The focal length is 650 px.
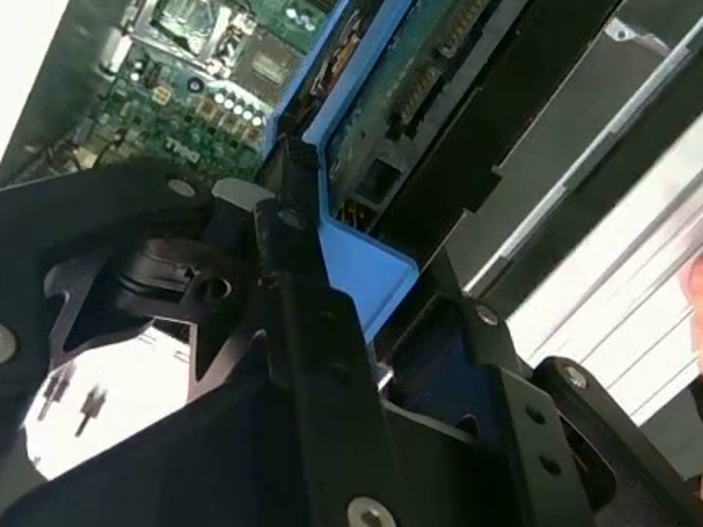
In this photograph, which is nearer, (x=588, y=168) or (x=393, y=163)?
(x=393, y=163)

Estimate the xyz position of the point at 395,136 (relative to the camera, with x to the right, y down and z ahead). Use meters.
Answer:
(0.009, -0.025, 0.127)

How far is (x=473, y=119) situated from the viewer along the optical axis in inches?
4.90

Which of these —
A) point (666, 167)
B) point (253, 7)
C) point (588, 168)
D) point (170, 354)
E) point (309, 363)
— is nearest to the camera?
point (309, 363)

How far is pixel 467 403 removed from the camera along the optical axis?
107 mm

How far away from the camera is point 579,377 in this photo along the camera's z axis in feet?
0.403

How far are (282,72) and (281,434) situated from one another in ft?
1.266

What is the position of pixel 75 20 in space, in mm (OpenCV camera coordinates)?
(-133, -117, 299)

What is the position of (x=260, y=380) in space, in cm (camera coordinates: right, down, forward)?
(-1.2, 1.5, 8.4)

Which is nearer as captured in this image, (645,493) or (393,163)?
(645,493)

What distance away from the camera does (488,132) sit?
12.5 cm

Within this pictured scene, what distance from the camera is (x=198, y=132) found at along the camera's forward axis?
44.8 centimetres

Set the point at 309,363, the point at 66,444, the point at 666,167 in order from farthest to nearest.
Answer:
the point at 66,444 → the point at 666,167 → the point at 309,363

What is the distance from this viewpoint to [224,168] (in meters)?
0.463

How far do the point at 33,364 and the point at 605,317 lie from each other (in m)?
0.549

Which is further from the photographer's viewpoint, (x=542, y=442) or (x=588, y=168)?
(x=588, y=168)

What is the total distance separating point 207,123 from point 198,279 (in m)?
0.365

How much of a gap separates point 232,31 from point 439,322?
33.8cm

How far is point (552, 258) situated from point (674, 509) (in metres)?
0.233

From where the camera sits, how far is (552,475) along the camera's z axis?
8.5cm

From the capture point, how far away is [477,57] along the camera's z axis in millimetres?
120

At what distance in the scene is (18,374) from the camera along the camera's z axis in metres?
0.064

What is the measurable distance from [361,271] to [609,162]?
211mm
